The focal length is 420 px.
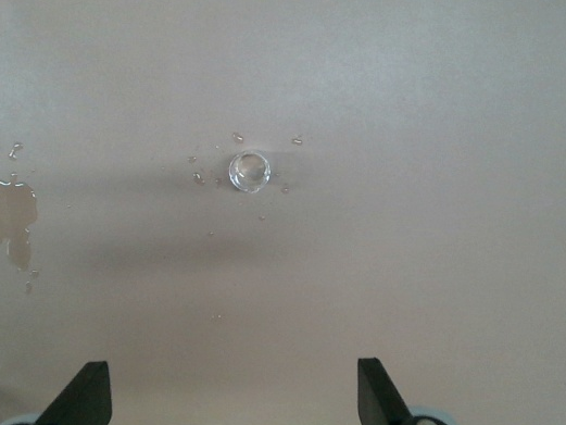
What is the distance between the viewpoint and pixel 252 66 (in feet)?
1.806

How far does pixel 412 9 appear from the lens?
53.7 cm

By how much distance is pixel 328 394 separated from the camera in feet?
2.165

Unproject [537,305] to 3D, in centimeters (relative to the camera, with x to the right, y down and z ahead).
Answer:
(37.1, 13.7, 62.8)

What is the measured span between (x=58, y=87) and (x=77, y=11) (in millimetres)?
102

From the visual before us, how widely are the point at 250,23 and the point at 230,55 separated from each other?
4.8 centimetres

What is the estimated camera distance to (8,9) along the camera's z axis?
53.1 centimetres

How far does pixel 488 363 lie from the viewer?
64.9 cm

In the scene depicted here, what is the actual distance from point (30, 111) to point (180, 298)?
0.337 metres

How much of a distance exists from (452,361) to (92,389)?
24.74 inches

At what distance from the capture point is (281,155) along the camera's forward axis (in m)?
0.577

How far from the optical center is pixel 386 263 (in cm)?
61.3

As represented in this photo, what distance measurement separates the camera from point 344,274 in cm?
61.6

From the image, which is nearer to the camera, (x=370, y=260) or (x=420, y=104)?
(x=420, y=104)

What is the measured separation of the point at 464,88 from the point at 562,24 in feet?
0.451

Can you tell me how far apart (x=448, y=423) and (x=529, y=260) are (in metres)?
0.287

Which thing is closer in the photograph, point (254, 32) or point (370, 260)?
point (254, 32)

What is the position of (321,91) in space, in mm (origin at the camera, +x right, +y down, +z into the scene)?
(50, -160, 559)

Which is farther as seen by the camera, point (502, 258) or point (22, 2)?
point (502, 258)

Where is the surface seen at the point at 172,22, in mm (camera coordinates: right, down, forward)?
(-144, -247, 537)

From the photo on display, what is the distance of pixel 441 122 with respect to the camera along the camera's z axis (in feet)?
1.867
